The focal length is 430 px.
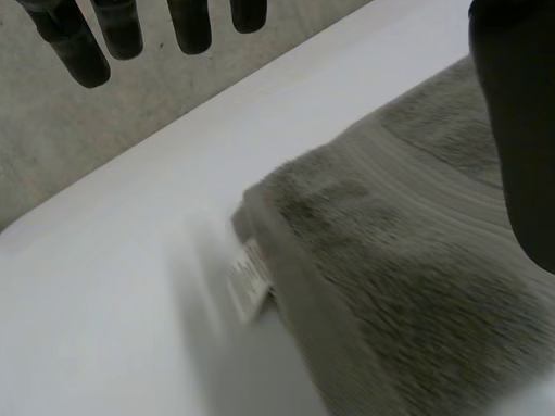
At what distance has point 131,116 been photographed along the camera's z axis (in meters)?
0.609

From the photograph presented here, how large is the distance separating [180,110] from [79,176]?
17.8cm

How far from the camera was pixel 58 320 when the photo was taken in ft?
1.013

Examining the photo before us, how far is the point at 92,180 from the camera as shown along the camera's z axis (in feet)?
1.894

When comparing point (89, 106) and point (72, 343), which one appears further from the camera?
point (89, 106)

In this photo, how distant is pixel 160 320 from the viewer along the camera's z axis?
254 millimetres

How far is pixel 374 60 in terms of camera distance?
17.78 inches

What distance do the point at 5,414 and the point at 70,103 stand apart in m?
0.440

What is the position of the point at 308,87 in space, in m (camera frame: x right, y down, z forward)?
(0.035, -0.135, 0.475)

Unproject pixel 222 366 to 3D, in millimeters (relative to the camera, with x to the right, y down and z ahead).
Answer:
(-27, 76, 206)

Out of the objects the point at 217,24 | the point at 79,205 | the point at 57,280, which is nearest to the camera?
the point at 57,280

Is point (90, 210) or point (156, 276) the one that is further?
point (90, 210)

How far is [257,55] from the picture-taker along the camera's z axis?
0.634 metres

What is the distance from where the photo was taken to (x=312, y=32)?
0.646 meters

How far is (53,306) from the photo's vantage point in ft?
1.083

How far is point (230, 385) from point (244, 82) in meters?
0.503

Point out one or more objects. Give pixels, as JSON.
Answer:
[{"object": "towel", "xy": [423, 289]}, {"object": "small white label", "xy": [250, 281]}]

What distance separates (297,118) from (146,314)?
0.791 feet
